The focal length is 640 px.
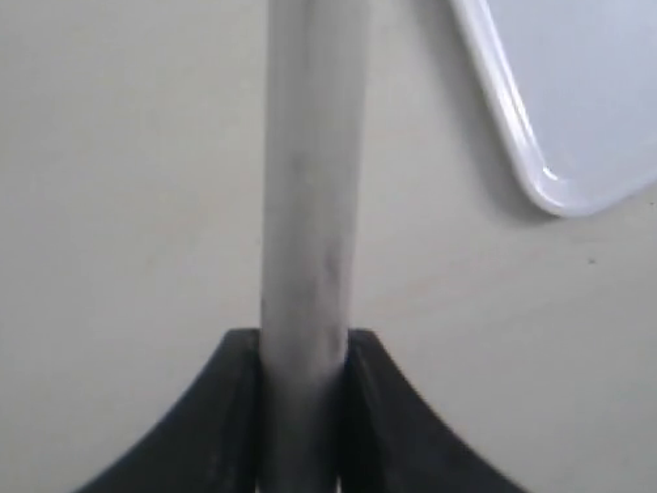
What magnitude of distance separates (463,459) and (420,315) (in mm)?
244

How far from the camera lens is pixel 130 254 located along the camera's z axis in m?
0.29

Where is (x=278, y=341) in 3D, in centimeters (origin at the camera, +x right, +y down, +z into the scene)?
(-0.7, 1.4, 9.6)

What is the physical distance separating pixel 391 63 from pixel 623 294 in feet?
0.56

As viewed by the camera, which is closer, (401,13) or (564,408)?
(401,13)

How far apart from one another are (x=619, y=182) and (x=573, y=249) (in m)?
0.04

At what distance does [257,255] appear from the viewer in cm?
30.0

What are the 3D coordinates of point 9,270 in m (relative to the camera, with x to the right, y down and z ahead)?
(-0.139, 0.010, 0.278)

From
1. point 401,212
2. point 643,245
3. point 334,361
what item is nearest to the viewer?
point 334,361

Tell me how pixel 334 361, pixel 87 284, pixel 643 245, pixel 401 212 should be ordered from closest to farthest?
pixel 334 361, pixel 87 284, pixel 401 212, pixel 643 245

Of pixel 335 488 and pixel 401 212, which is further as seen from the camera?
pixel 401 212

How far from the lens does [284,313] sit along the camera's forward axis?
0.09 meters

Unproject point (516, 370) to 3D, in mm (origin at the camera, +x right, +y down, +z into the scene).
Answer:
(95, 62, 337)

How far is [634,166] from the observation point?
12.96 inches

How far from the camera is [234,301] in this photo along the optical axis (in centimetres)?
30.1

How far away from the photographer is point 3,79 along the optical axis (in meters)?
0.27

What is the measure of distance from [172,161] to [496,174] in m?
0.16

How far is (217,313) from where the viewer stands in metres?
0.30

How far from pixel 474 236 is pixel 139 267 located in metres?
0.16

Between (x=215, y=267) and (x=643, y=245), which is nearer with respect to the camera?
(x=215, y=267)

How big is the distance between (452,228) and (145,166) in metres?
0.15

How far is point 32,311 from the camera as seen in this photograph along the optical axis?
0.927 ft

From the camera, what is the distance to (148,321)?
294 mm
